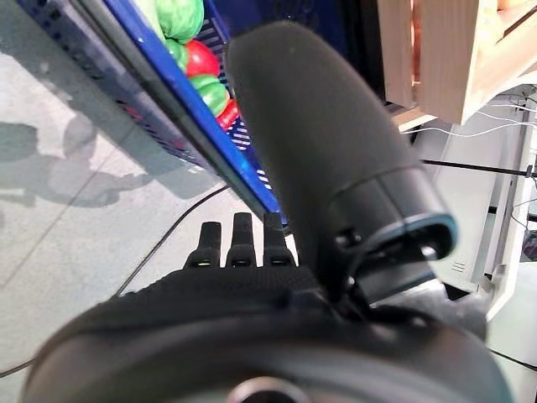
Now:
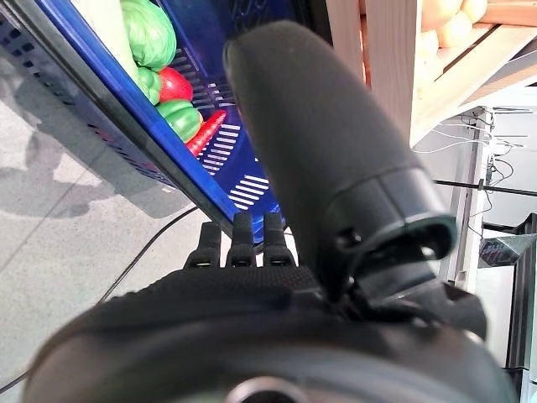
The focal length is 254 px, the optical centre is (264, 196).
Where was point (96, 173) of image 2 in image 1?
[125, 151]
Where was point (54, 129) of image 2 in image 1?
[84, 106]
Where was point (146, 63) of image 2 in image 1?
[173, 34]
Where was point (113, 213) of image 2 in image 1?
[141, 192]
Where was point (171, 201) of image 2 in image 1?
[197, 182]
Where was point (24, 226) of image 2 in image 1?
[57, 203]
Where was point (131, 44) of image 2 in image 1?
[158, 13]
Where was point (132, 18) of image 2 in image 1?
out of view
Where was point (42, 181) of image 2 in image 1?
[73, 159]
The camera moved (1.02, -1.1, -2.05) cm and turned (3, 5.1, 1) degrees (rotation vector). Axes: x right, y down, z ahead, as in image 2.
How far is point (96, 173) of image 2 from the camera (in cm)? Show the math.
Match in image 1: (125, 151)
Lens distortion: small
Corrected for the turn = (125, 151) rotated by (-3, -5.1, -1) degrees = (95, 165)
Parallax in y = 165 - 173 = -8 px, too small to triangulate
Depth ~ 48.5 cm
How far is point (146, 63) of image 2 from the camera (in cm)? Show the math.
Match in image 1: (173, 34)
Lens distortion: small
Corrected for the turn = (173, 34) rotated by (-3, -5.1, -1) degrees = (147, 48)
Parallax in y = 48 - 63 = -15 px
Pixels from centre = 48 - 196 = -148 px
Depth = (focal length * move down - pixels from centre * move ahead) / parallax = (254 * (-1.1) - (-148) * (-2.05)) / (-15) = (-279.4 - 303.4) / (-15) = -582.8 / (-15) = 38.9 cm
